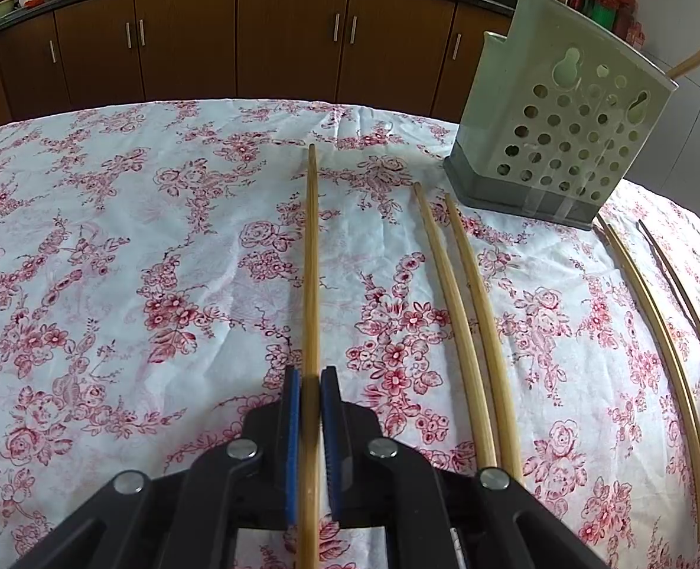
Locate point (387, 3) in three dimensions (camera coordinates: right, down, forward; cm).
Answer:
(16.1, -94.6, 95.4)

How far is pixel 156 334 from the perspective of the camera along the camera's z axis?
0.419ft

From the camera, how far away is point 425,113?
4.266ft

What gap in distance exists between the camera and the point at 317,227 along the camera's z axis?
181mm

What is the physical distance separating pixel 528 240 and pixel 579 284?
0.04 metres

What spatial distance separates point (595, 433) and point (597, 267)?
0.13 m

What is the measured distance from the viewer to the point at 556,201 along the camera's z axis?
22.2 cm

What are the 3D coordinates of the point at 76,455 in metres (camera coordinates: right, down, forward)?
(-0.094, 0.061, 0.089)

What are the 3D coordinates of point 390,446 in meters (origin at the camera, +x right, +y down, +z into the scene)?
(0.010, 0.036, 0.075)

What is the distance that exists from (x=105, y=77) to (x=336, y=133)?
1369 millimetres

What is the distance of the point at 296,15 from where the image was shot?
0.97 meters

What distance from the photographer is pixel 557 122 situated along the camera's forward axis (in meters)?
0.17

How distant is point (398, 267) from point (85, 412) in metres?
0.15

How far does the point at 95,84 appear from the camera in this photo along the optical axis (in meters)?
1.01

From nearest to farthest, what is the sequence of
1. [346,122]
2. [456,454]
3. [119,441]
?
1. [119,441]
2. [456,454]
3. [346,122]

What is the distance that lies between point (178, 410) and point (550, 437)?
0.15 m

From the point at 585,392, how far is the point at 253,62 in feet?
4.39

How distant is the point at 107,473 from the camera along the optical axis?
8.9 cm

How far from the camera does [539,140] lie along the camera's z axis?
0.611ft

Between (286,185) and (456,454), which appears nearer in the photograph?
(456,454)

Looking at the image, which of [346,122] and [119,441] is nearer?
[119,441]

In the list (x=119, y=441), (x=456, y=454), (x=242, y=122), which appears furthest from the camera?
(x=242, y=122)
